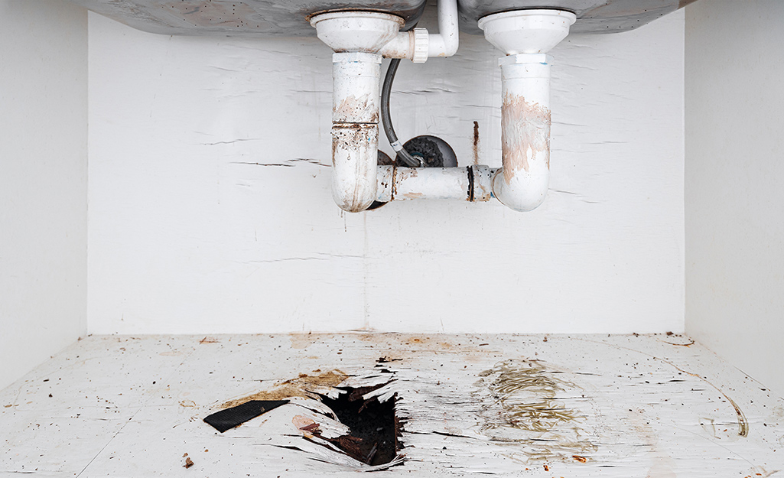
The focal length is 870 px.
How far is the white pvc pipe at x=354, y=129 from me, looking through this camera? Give it in mm. Tell me briefly. Answer: About 883mm from the camera.
What distance is the horizontal drain pipe at x=435, y=184 from the camera at? Give it in mm. Answer in a sentence. Answer: It's about 964mm away.
What's the straight distance from the horizontal drain pipe at x=435, y=184 over to the sink drain pipe at x=515, y=110? Give it in mm. Tell me briefly. Answer: 136mm
How far away does the gray flexible hose sit from the point where this was shot? Give it in mm. Tell me briefly. Answer: Around 989mm.
From the camera's point of view, is the sink drain pipe at x=515, y=110 more than 1700mm away? True or false? Answer: False
Looking at this photo, what's the depth of the point at x=249, y=156? Give it in mm. Tell me briefly. Answer: Close to 1063mm.
Find the depth of the point at x=379, y=277. Give it in mm. Tell me briefly. Answer: Maybe 1075mm.
